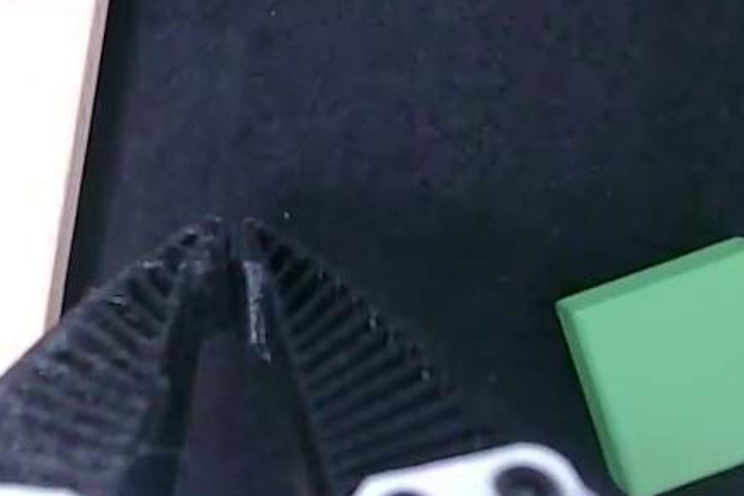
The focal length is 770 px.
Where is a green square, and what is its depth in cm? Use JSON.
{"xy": [685, 355], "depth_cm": 12.9}
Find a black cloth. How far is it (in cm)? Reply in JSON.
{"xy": [477, 16], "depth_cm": 13.7}
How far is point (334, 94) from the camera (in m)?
0.14
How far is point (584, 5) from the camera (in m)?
0.14
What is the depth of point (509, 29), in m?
0.14
